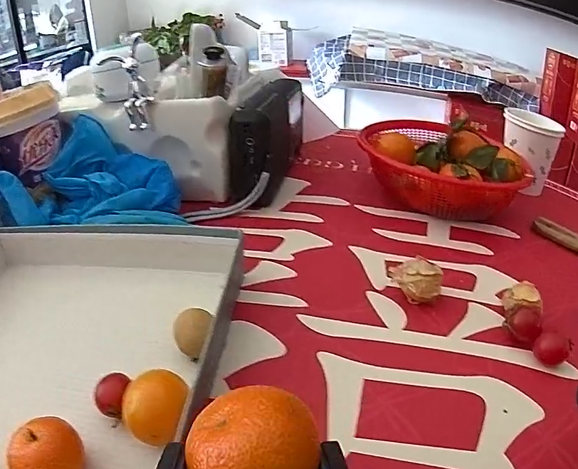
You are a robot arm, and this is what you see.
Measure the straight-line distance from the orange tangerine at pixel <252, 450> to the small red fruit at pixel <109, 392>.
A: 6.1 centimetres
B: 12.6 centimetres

B: 12.6 centimetres

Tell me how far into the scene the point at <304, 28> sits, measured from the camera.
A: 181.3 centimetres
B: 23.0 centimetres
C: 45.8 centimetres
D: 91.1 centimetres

A: 181.3 centimetres

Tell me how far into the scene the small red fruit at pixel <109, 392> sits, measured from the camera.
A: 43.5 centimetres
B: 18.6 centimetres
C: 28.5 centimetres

B: 18.6 centimetres

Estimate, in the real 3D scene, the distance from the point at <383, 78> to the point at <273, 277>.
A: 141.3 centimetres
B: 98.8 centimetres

A: 141.3 centimetres

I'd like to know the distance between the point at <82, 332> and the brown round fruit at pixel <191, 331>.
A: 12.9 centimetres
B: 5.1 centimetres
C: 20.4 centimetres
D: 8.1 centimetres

D: 8.1 centimetres

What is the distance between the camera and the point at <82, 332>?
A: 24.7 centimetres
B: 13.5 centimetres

A: 24.7 centimetres

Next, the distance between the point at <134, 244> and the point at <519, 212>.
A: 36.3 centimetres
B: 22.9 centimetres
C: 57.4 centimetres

A: 36.3 centimetres

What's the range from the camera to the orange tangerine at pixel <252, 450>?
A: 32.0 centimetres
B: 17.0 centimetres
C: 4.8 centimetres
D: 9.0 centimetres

D: 9.0 centimetres

